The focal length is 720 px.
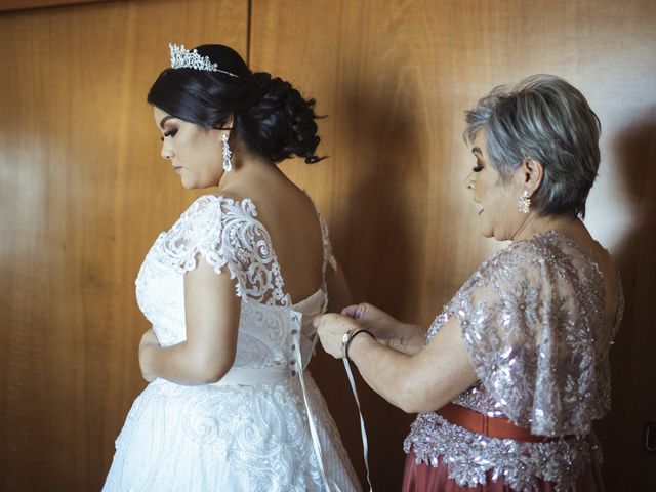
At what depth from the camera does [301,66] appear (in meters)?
2.42

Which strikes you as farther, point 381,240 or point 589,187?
point 381,240

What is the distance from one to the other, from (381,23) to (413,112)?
0.30m

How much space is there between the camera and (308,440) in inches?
65.8

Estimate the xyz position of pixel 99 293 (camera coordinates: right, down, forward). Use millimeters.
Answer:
(-904, 189, 2836)

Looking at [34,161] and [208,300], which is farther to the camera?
[34,161]

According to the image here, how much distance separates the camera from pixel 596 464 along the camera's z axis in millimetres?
1543

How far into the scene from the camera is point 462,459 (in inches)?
56.5

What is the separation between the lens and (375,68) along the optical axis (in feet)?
7.55

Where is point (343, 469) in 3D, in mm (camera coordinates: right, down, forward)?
(39, 546, 1744)

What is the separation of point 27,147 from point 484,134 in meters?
2.18

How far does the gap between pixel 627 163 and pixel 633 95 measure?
7.2 inches

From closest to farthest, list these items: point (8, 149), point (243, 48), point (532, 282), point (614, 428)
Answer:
point (532, 282) < point (614, 428) < point (243, 48) < point (8, 149)

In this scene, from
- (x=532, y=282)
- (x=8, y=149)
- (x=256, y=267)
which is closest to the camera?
(x=532, y=282)

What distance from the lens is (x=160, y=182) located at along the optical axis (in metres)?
2.68

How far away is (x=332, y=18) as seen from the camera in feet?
7.72

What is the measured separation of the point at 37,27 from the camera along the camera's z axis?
291 cm

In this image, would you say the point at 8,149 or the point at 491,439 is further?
the point at 8,149

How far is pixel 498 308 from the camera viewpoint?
126 cm

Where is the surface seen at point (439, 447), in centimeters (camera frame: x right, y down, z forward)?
(23, 42, 149)

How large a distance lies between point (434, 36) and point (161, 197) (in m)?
1.16

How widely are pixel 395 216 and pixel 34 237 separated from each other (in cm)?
158

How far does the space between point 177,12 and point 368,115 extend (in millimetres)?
849
